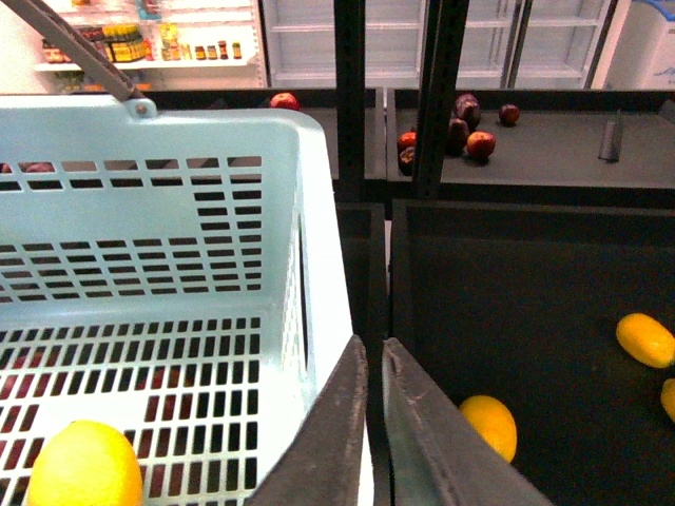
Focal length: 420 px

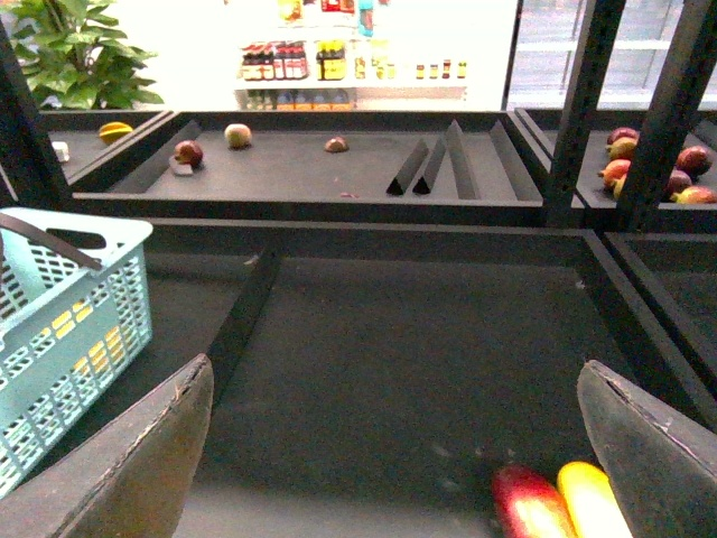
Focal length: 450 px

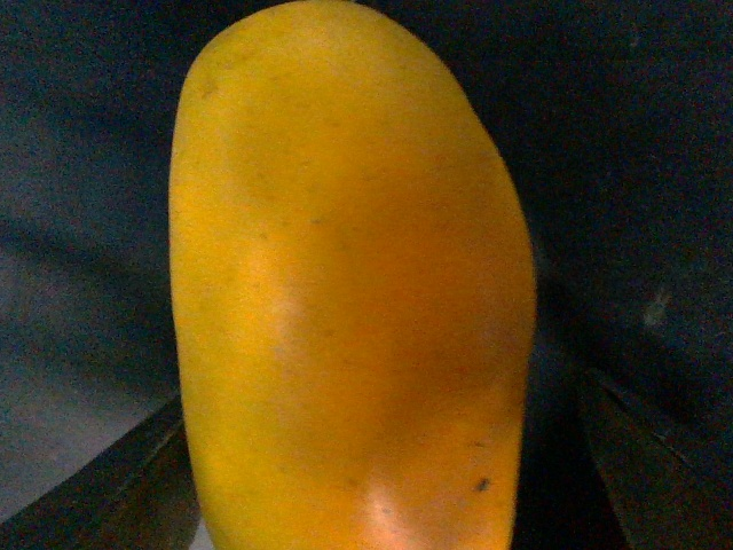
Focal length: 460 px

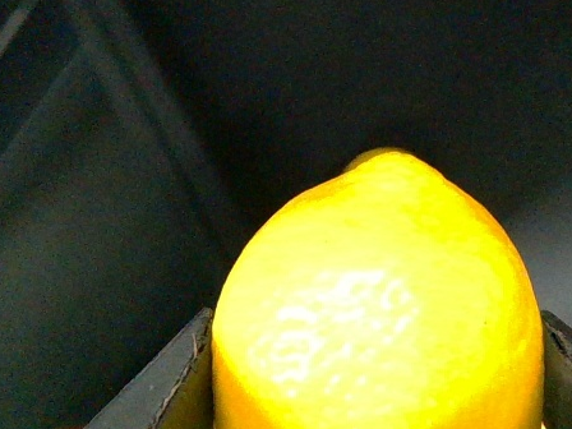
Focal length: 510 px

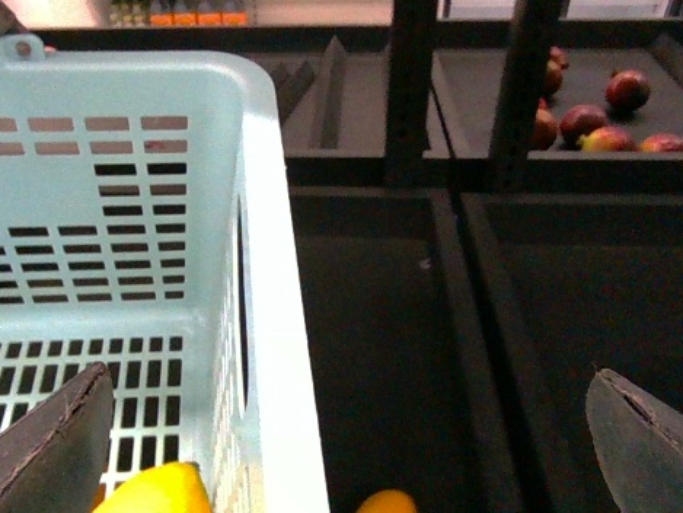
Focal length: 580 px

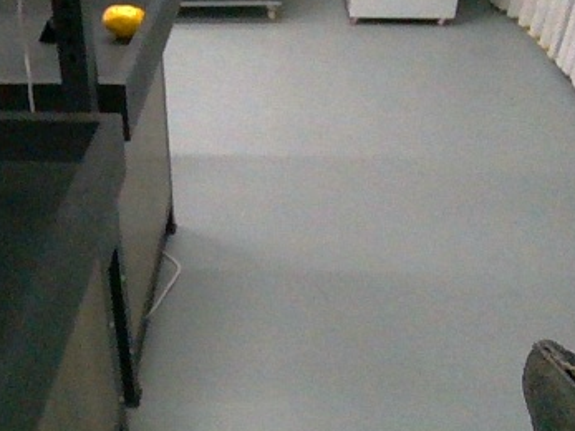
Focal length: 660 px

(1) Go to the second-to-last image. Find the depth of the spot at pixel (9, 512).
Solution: about 0.068 metres
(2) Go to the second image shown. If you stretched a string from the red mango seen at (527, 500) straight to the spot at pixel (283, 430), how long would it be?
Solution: about 0.287 metres
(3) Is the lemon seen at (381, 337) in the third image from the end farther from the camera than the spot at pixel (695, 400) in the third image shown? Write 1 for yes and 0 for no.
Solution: 0
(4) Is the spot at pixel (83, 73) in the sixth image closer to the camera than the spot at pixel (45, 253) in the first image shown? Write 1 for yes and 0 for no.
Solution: 0
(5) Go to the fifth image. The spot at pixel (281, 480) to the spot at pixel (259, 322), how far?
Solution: about 0.053 metres
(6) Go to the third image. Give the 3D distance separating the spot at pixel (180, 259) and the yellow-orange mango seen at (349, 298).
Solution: about 0.027 metres
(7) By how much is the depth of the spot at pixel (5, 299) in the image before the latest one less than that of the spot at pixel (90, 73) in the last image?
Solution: 0.512 metres
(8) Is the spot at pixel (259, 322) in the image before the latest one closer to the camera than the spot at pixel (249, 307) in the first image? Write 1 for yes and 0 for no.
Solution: 1
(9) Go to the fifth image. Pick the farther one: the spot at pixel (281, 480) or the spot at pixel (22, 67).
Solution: the spot at pixel (22, 67)
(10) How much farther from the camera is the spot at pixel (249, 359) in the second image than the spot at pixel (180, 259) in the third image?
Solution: 0.592 metres
